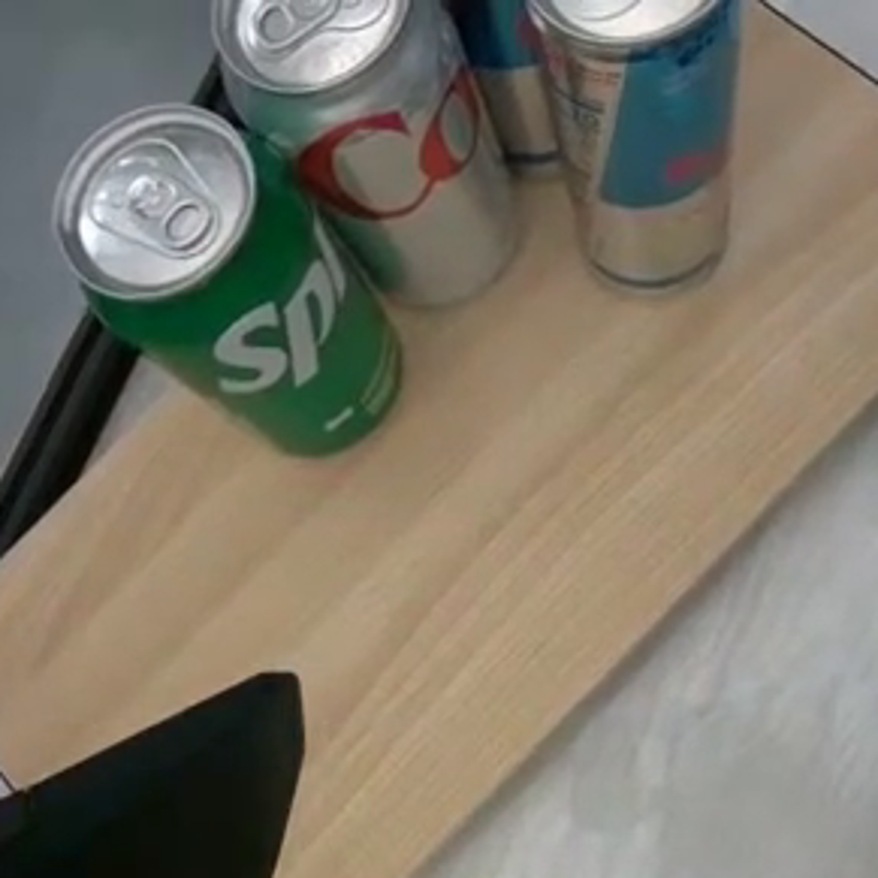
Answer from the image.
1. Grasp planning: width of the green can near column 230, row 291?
2.3 inches.
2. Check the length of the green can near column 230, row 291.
4.7 inches.
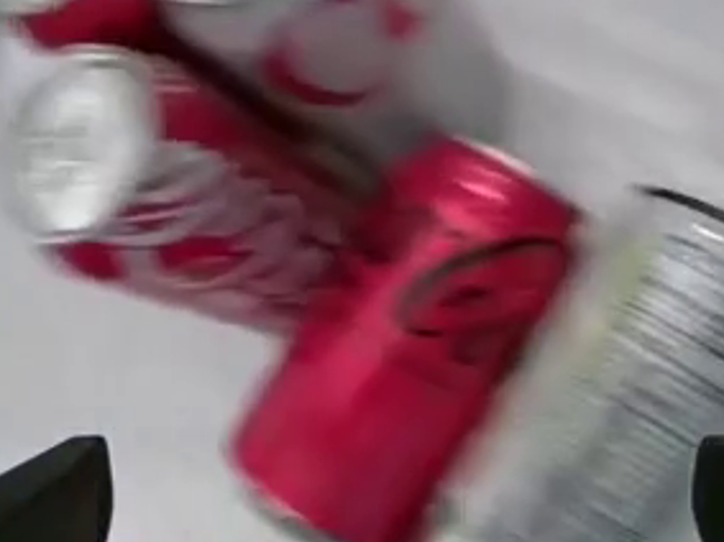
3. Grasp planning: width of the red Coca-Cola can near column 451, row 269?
2.2 inches.
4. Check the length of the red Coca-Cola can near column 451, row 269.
4.6 inches.
